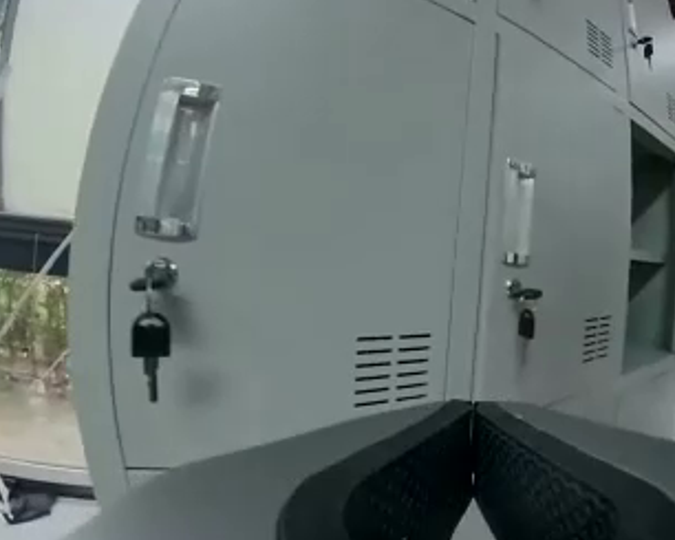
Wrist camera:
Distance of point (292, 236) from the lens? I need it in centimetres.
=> 25
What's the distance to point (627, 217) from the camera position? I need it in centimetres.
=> 35
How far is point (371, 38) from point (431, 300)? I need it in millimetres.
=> 234
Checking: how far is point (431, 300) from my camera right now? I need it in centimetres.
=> 28
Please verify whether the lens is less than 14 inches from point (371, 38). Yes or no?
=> yes
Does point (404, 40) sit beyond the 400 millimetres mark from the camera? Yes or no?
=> no
